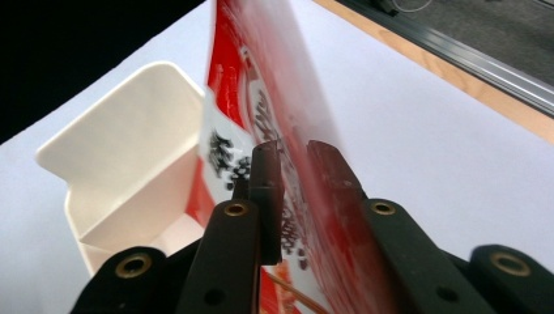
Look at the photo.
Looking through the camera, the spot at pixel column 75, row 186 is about 23.1 cm away.
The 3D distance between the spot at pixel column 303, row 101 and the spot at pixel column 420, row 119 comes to 10.7 cm.
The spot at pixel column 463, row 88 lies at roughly 26.7 cm from the camera.
